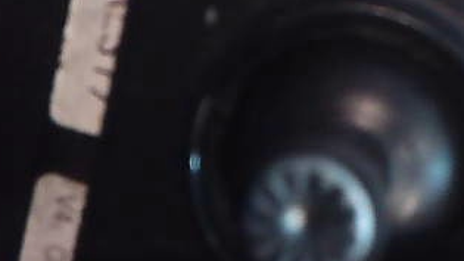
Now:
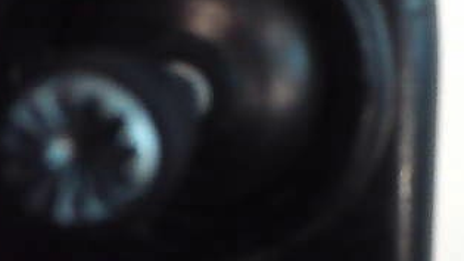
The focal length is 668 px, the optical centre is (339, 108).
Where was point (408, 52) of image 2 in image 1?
moved
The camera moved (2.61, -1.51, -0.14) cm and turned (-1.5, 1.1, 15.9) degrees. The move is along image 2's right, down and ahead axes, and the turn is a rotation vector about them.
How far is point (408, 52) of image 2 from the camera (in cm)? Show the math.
Same point in image 1: it moved, so can't triangulate
Depth ≈ 5.4 cm
